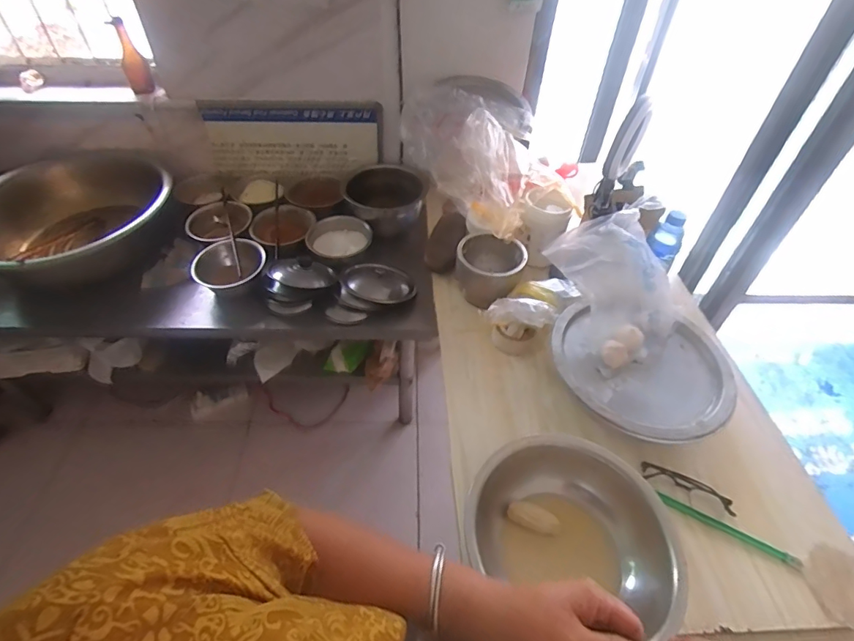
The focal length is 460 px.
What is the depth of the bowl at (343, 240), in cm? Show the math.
Edge pixels: (305, 238), (372, 237)
Actual size ~ 19.0 cm
Apparent size = sqrt((372 - 305)**2 + (238 - 237)**2) = 67 px
Distance from the camera = focal length * actual size / apparent size = 460 * 19.0 / 67 = 130.4 cm
